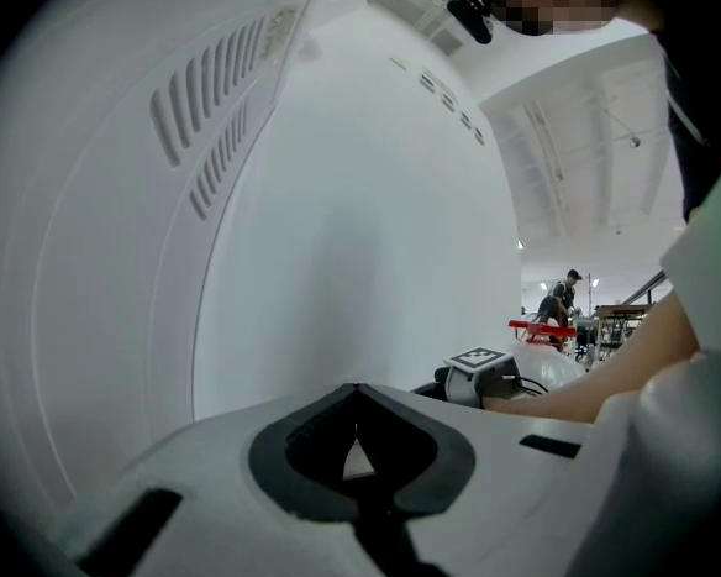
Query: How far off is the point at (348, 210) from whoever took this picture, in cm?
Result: around 28.4 centimetres
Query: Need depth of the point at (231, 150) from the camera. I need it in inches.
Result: around 5.5 inches
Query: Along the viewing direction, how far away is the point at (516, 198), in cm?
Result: around 311.6 centimetres
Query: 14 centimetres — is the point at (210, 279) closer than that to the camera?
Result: nope
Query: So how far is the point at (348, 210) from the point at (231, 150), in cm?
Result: around 18.2 centimetres
